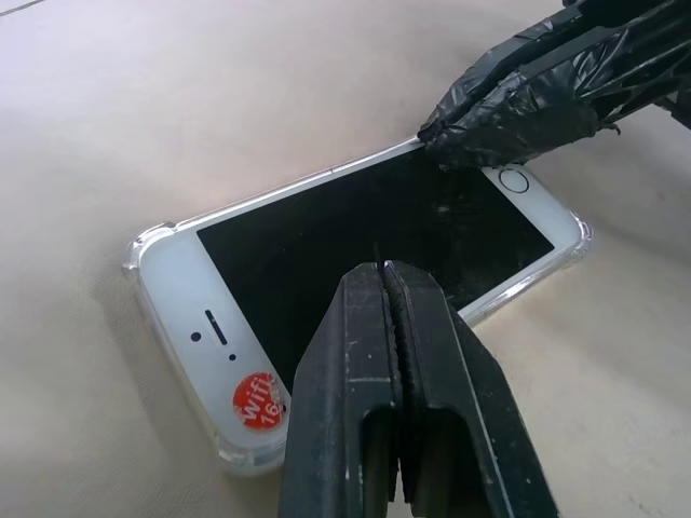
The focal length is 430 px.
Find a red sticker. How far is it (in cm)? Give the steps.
Position in the image: (257, 404)
Edge pixels: (250, 375), (264, 429)
Apparent span = sqrt((264 - 250)^2 + (429 - 375)^2) = 56 px
Actual span ≈ 1.2 cm
Depth = focal length * actual span / apparent span = 430 * 1.2 / 56 = 9.2 cm
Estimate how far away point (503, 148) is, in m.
0.13
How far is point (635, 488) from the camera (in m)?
0.10
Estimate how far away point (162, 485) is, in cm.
8.3
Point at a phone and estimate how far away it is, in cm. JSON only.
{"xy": [235, 283], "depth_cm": 10.5}
